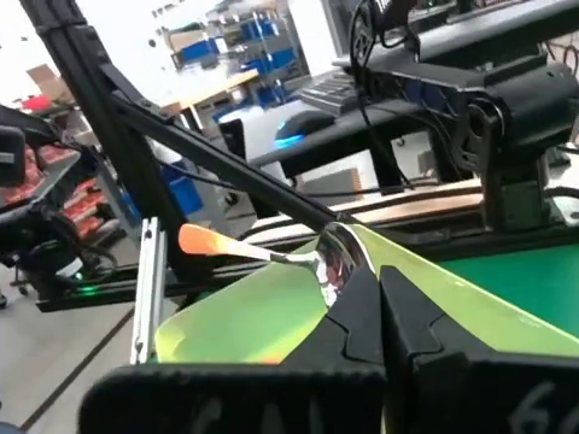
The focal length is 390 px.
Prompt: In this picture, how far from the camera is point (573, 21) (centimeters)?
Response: 67.6 centimeters

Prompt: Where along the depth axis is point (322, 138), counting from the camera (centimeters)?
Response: 69.4 centimeters

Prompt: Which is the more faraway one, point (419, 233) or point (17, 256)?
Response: point (17, 256)

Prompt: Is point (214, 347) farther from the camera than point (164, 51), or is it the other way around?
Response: point (164, 51)

